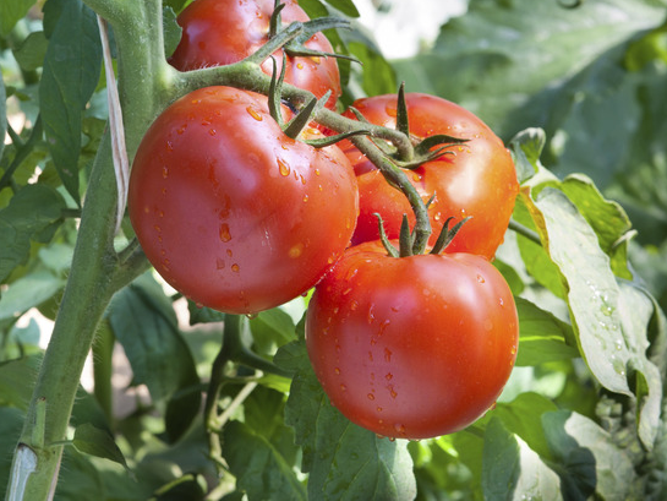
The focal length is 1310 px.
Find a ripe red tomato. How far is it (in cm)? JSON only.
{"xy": [239, 203], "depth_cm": 40.6}
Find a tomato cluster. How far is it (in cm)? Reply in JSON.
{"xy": [331, 228], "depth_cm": 41.8}
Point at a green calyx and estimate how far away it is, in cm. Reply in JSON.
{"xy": [415, 241], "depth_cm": 44.4}
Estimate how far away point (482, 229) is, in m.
0.475
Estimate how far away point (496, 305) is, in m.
0.439
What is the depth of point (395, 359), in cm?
42.9
